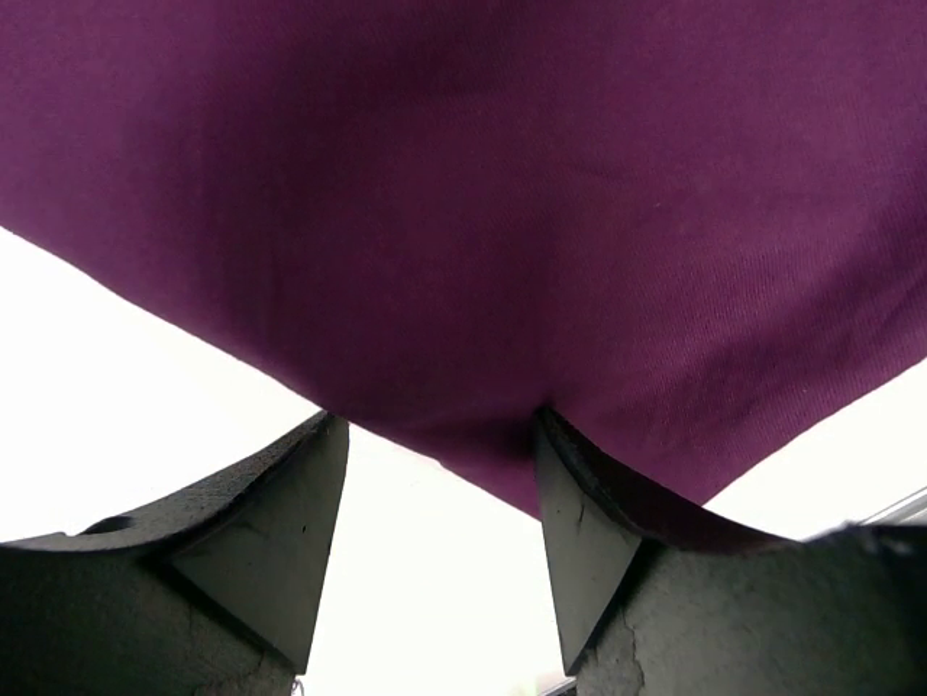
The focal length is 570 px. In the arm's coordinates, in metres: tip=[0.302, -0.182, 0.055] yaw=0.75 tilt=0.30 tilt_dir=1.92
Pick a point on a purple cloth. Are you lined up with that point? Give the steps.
Purple cloth: pixel (639, 216)
Spot straight below the gripper: (441, 403)
Error right in the picture ≈ 0.050 m
Error up in the picture ≈ 0.048 m
Picture right, in the arm's axes = (cos(yaw), sin(yaw)) = (cos(0.75), sin(0.75)) = (0.732, 0.682)
Picture up, in the arm's axes = (-sin(yaw), cos(yaw)) = (-0.682, 0.732)
Move = error right × picture right + error up × picture up = 0.050 × (0.732, 0.682) + 0.048 × (-0.682, 0.732) = (0.004, 0.069) m
Target = tip + move = (0.302, -0.182) + (0.004, 0.069) = (0.306, -0.113) m
Length of the move = √(0.004² + 0.069²) = 0.069 m
Lined up (within 0.02 m)? 0.069 ≥ 0.02, so no
